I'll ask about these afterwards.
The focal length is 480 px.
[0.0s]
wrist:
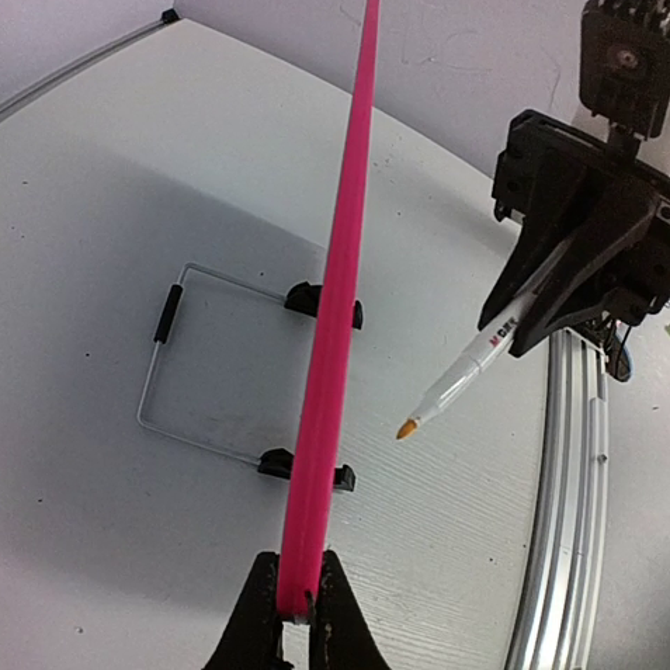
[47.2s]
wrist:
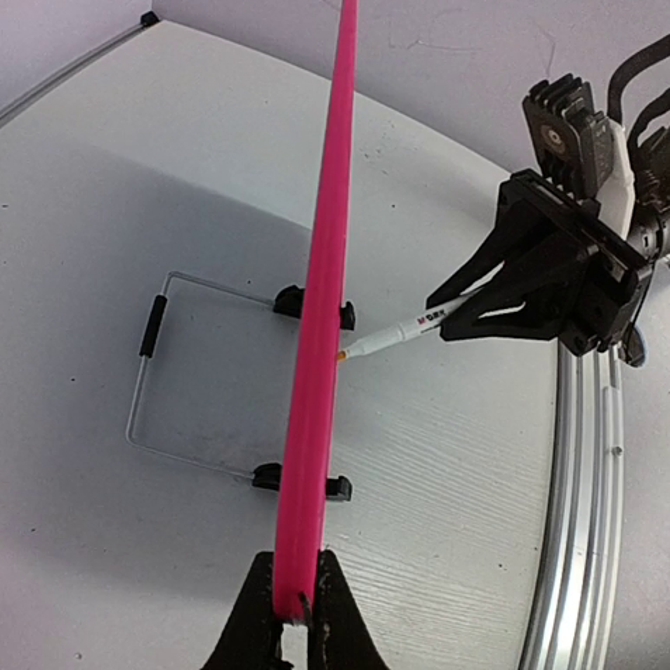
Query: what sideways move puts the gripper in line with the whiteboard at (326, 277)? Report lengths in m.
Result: right by 0.004 m
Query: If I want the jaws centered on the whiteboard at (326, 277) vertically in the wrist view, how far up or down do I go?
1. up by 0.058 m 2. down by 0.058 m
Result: 1.
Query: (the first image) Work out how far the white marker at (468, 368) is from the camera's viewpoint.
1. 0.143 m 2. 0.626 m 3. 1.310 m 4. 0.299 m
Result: 1.
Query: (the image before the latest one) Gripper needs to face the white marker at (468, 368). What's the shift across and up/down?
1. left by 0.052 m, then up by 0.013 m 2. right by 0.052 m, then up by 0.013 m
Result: 2.
